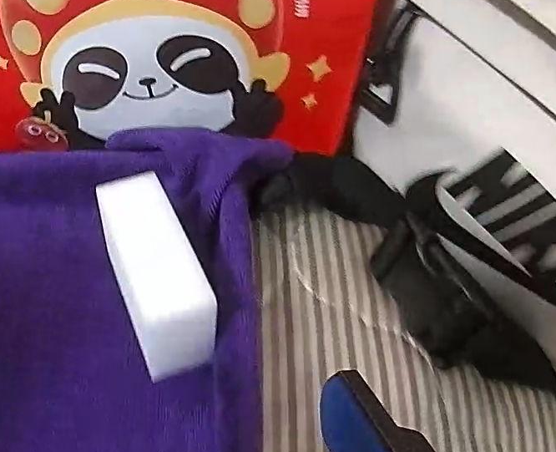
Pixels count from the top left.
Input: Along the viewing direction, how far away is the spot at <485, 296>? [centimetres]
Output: approximately 23.9 centimetres
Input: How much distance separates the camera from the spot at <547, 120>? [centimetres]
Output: approximately 20.8 centimetres
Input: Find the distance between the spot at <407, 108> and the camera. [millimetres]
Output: approximately 259 millimetres
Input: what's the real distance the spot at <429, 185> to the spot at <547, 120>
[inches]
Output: approximately 3.0 inches
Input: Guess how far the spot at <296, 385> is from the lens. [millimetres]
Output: approximately 240 millimetres
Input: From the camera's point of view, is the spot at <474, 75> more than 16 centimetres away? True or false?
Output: true
